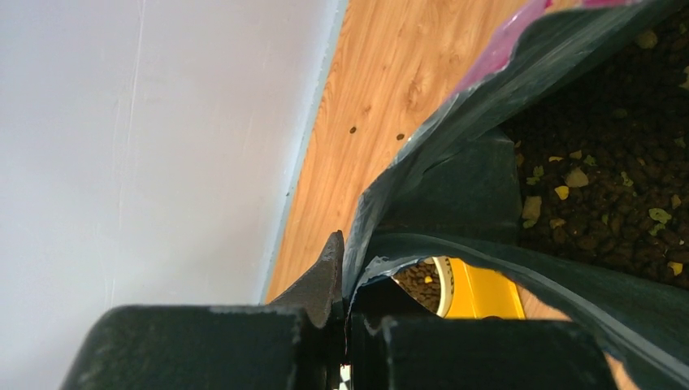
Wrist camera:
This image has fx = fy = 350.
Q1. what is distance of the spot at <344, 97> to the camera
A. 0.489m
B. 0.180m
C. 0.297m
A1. A

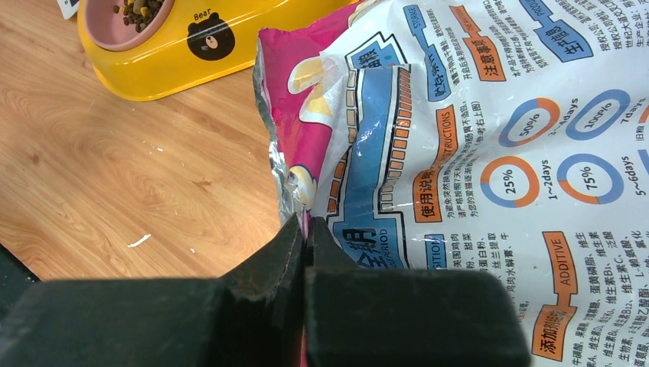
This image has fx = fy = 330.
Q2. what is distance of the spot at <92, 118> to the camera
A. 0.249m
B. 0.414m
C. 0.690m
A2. B

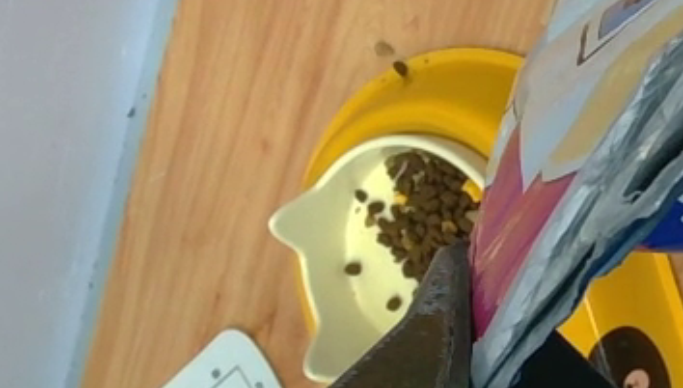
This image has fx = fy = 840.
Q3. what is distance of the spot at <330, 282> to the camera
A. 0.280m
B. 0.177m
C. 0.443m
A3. C

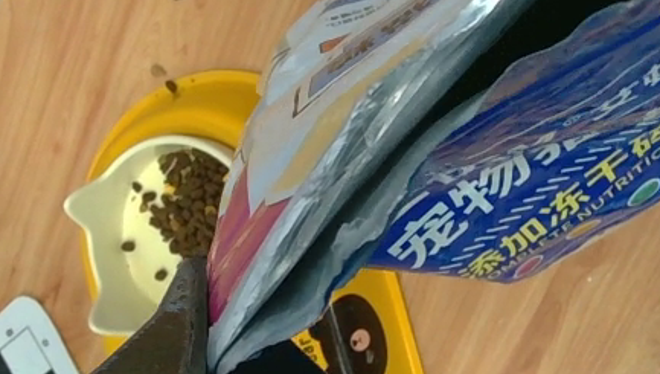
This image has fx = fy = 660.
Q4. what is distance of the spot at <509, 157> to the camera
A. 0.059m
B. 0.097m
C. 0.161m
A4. C

